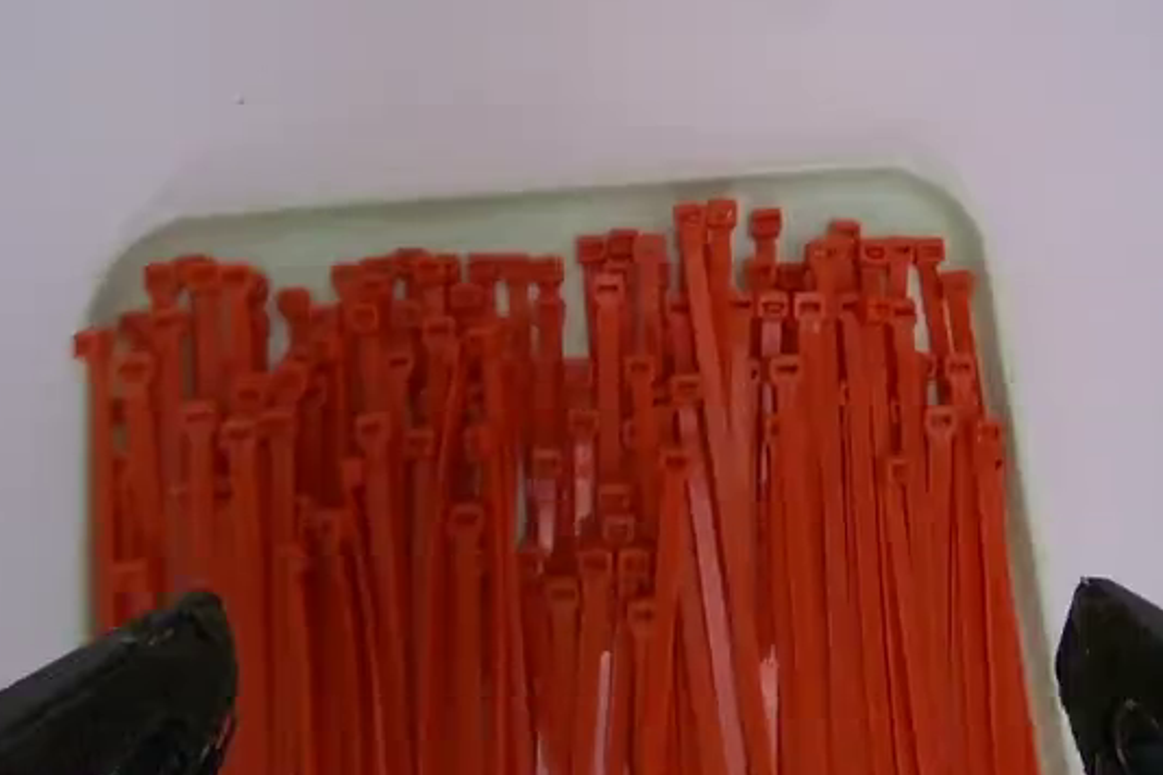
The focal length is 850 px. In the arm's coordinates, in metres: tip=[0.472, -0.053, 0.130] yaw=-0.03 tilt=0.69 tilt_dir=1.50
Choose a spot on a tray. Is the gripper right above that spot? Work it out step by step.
Tray: pixel (543, 201)
Where the gripper would land: (629, 569)
Offset right in the picture: about -0.026 m
Offset up in the picture: about 0.107 m
Picture right, in the arm's axes = (cos(yaw), sin(yaw)) = (cos(-0.03), sin(-0.03)) = (1.000, -0.030)
Picture up, in the arm's axes = (-sin(yaw), cos(yaw)) = (0.030, 1.000)
Move = offset right * picture right + offset up * picture up = -0.026 * (1.000, -0.030) + 0.107 * (0.030, 1.000) = (-0.023, 0.108) m
Goal = tip + move = (0.472, -0.053) + (-0.023, 0.108) = (0.449, 0.055) m
Length of the move = sqrt((-0.023)^2 + 0.108^2) = 0.110 m
Lined up (within 0.02 m)? 0.110 >= 0.02, so no
